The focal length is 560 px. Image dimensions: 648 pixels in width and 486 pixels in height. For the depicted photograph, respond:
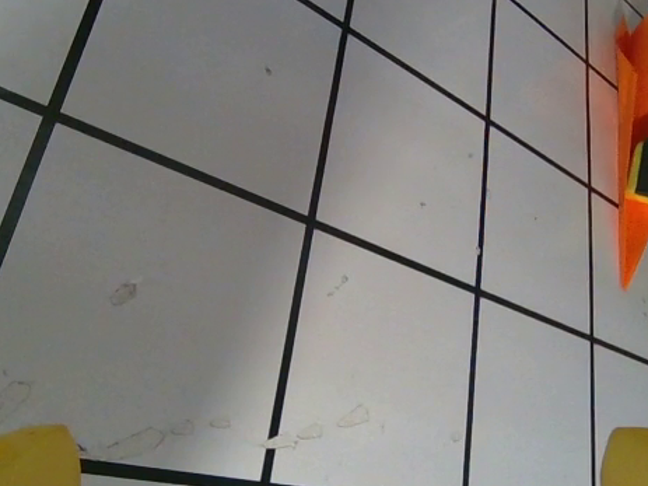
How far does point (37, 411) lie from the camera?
6.10 inches

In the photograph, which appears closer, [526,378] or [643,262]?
[526,378]

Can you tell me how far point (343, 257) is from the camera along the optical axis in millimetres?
229

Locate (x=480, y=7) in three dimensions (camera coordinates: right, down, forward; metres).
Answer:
(0.093, -0.140, 0.329)

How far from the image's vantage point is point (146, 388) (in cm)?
17.3

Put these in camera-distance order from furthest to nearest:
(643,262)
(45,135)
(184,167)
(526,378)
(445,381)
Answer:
(643,262)
(526,378)
(445,381)
(184,167)
(45,135)

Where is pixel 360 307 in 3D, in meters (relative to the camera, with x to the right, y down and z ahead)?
(0.015, 0.027, 0.228)

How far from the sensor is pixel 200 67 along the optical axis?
21.0 cm

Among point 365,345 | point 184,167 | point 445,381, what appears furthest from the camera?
point 445,381

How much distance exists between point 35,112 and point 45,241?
0.135ft

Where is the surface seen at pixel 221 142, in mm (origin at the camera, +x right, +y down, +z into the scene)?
(-38, -38, 208)

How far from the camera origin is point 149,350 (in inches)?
6.93

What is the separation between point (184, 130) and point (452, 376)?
0.512ft

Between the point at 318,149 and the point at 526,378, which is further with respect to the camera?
the point at 526,378

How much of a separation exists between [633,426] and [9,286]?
338mm

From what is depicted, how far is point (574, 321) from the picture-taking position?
313mm

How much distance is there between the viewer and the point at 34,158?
0.557 ft

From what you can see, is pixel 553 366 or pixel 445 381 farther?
pixel 553 366

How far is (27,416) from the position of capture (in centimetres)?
15.3

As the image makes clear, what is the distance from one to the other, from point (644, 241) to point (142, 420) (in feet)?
1.081

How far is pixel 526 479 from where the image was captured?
0.262m

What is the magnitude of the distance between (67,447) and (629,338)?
34.6 cm

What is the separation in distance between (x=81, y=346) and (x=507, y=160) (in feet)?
0.788
